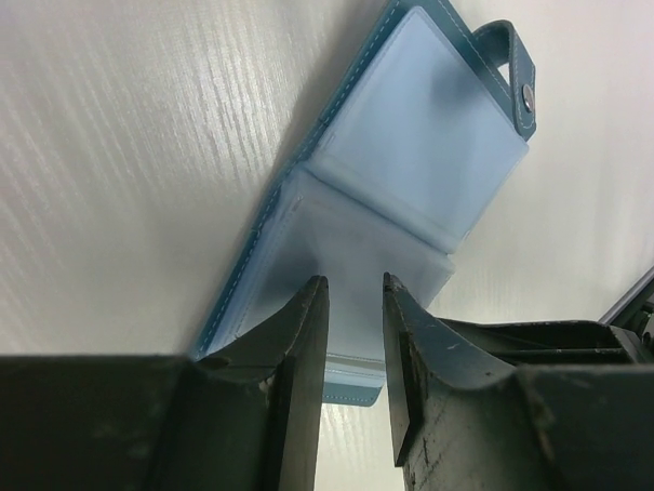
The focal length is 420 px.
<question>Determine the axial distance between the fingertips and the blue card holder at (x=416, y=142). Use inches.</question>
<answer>Roughly 1.7 in.</answer>
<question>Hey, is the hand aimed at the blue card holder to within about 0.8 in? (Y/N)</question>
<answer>N</answer>
